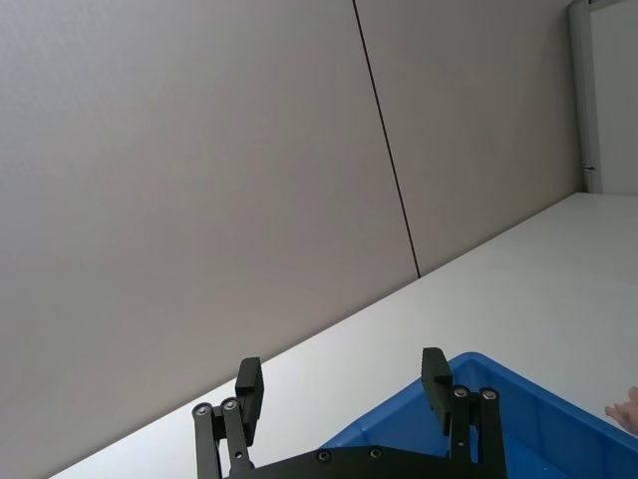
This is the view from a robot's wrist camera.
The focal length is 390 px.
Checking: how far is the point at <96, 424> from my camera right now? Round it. About 18 in
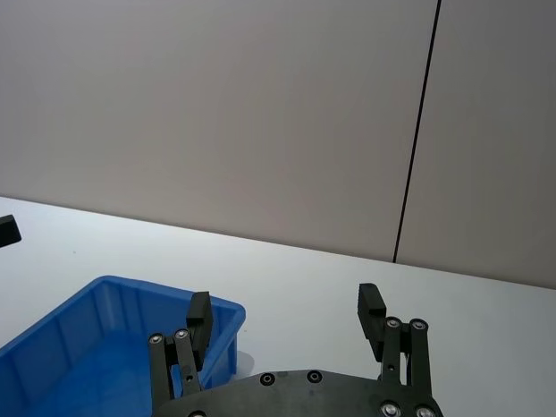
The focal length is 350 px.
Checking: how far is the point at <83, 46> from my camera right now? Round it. About 23 in
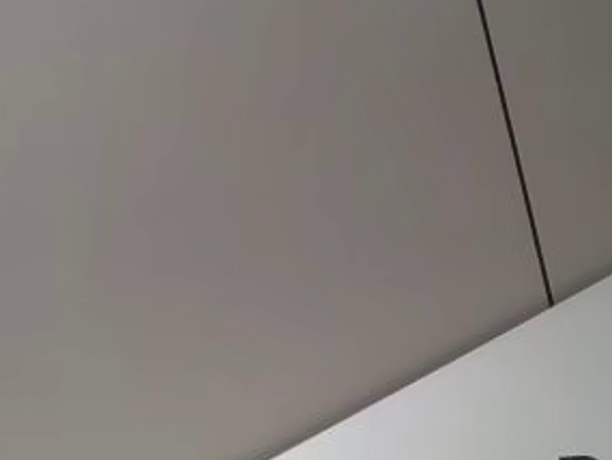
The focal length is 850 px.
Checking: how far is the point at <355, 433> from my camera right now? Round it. About 22 in
